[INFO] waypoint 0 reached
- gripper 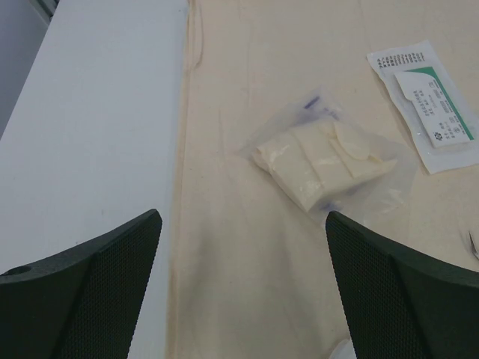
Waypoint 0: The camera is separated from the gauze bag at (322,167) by 8.1 inches.
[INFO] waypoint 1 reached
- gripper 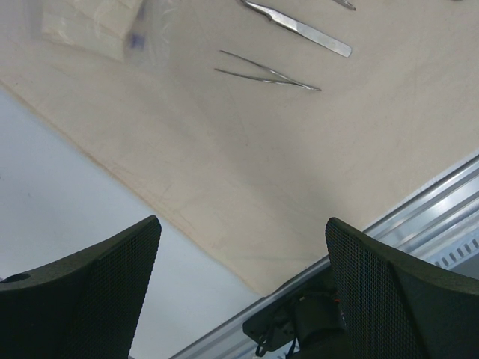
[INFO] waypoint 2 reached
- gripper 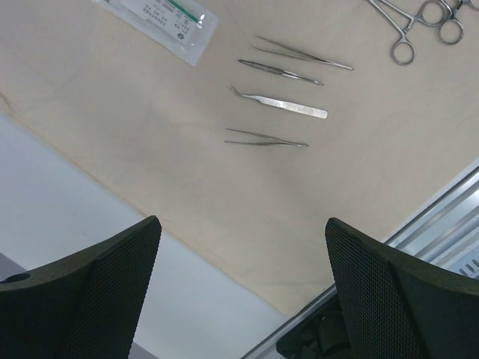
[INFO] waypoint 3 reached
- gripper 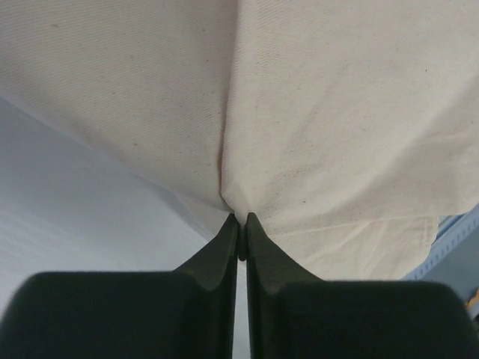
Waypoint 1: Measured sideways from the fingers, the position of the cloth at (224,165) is 0.8 inches to the left.
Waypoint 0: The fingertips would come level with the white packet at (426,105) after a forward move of 4.9 inches.
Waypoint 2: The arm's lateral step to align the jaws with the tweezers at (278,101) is 1.6 inches to the right.
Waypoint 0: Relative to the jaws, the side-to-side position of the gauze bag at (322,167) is 2.2 inches to the right.
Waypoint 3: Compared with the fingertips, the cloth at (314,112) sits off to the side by 1.6 inches to the right.
